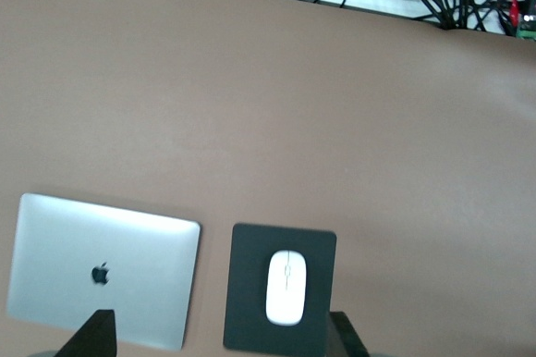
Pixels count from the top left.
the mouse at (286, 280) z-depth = 53.8 centimetres.
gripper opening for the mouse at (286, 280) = 5.6 centimetres.
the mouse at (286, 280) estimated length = 11.3 centimetres.
